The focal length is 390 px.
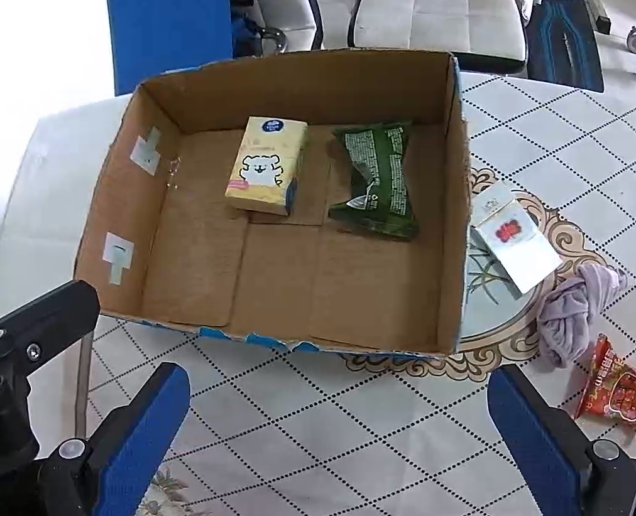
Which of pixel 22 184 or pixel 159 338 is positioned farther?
pixel 22 184

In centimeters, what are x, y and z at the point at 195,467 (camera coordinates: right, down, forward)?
(-13.6, 22.8, 36.6)

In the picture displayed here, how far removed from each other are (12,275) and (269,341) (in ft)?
1.786

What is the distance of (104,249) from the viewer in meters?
0.357

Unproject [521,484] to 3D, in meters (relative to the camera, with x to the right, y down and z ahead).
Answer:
(0.193, 0.219, 0.289)

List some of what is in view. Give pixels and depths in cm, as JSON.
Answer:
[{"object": "white sachet", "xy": [513, 236], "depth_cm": 33.9}, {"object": "red snack packet", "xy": [622, 393], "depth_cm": 26.2}, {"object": "grey cloth", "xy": [576, 311], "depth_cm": 27.6}, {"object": "tiled table", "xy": [403, 461], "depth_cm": 32.3}]

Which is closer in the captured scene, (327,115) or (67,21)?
(327,115)

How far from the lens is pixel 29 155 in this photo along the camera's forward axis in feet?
1.883

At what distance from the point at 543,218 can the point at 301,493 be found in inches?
14.60

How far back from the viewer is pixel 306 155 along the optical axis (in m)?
0.413

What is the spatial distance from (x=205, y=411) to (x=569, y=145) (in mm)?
495

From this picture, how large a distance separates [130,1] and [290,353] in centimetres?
85.7

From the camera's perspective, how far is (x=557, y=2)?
0.997 m

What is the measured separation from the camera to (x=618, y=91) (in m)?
1.031

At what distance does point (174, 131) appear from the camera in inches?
17.58

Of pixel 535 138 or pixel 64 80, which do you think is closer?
pixel 535 138

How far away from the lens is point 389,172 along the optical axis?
33.2 cm

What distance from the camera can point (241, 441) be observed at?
36.2cm
